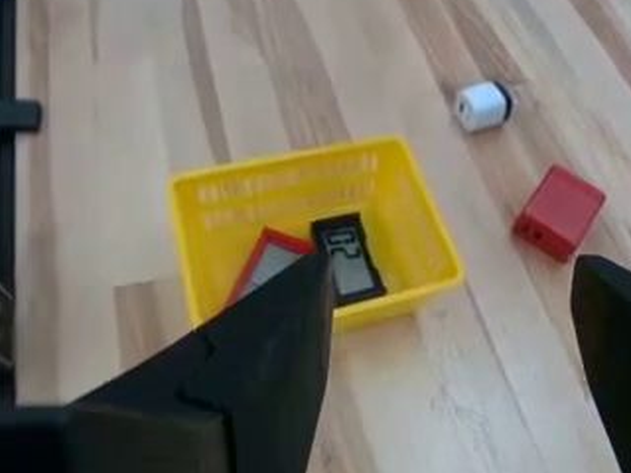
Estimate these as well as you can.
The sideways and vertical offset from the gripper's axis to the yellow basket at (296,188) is 3.0 inches left and 4.0 inches down.
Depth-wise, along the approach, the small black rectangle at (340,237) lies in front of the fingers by 10.9 inches.
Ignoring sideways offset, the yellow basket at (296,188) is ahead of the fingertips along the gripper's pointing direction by 11.6 inches.
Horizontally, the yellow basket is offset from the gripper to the left.
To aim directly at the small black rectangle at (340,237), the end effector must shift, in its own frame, down.
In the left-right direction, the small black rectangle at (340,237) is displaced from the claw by 1.9 inches left.
